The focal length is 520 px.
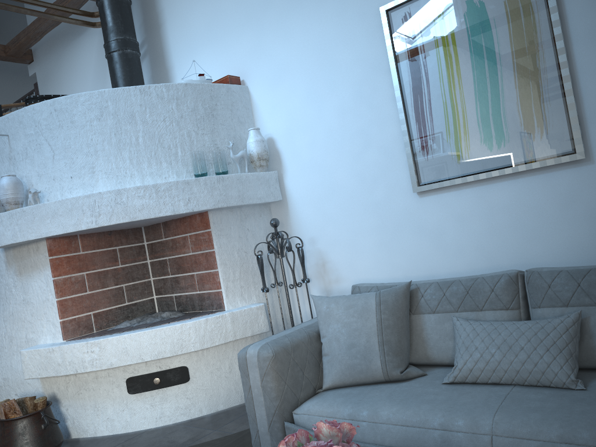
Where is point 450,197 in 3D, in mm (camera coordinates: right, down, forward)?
(920, -157, 3121)

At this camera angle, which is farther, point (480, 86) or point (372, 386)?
point (480, 86)

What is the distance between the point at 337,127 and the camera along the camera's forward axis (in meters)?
3.57

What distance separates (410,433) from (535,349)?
0.60 metres

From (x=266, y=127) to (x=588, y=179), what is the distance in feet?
7.33

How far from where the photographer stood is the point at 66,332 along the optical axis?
11.6ft

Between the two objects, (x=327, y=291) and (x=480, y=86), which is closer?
(x=480, y=86)

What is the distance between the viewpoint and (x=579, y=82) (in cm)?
264

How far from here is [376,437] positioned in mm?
2114

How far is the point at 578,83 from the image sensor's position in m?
2.64

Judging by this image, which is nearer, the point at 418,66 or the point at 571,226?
the point at 571,226

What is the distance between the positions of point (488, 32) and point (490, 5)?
0.46ft

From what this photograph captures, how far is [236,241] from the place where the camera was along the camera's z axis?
12.3 ft

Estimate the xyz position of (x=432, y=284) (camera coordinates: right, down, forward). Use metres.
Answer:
(0.68, 0.31, 2.59)

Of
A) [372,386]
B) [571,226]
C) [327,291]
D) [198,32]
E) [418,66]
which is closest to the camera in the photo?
[372,386]

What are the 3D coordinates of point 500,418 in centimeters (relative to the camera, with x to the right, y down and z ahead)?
(73, 70, 186)

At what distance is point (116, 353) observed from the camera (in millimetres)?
3340

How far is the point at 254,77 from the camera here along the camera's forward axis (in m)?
3.99

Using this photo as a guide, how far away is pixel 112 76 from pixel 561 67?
3.35 meters

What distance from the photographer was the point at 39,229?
3390mm

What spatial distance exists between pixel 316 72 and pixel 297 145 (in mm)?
534

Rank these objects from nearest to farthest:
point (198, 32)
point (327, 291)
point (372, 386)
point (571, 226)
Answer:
point (372, 386) → point (571, 226) → point (327, 291) → point (198, 32)

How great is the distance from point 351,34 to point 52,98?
2.12m
